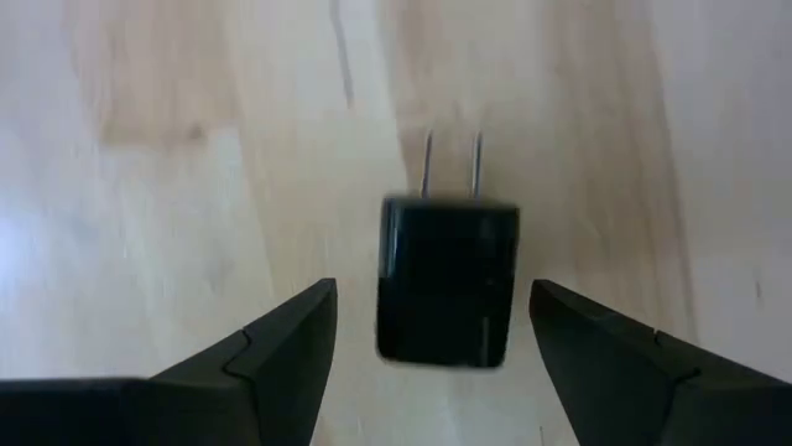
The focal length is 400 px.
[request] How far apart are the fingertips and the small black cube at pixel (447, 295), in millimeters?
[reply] I'd put it at 9 millimeters.
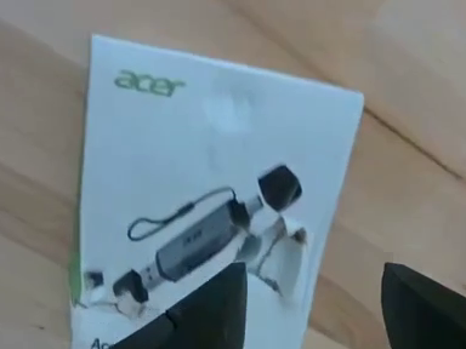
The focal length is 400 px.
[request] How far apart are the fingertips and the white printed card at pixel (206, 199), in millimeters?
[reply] I'd put it at 49 millimeters.
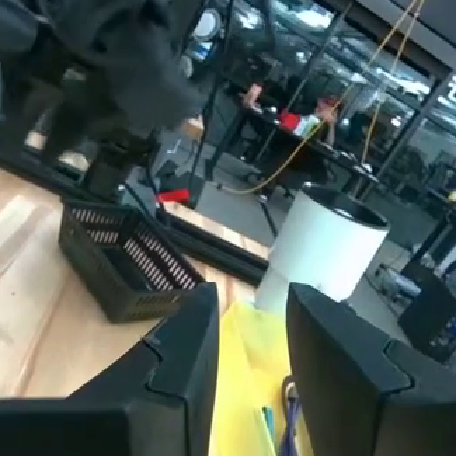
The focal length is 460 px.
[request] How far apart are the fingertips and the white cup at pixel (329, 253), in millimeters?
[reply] I'd put it at 374 millimeters.
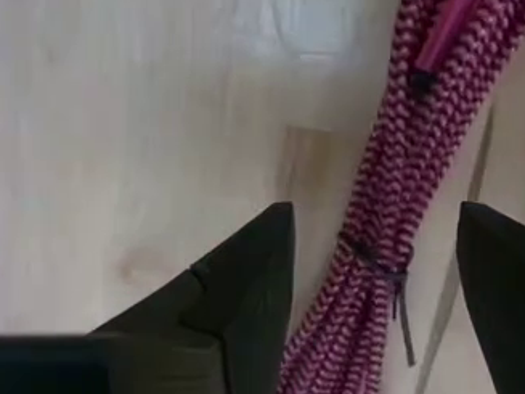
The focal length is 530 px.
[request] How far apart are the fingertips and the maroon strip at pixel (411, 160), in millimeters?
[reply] I'd put it at 16 millimeters.
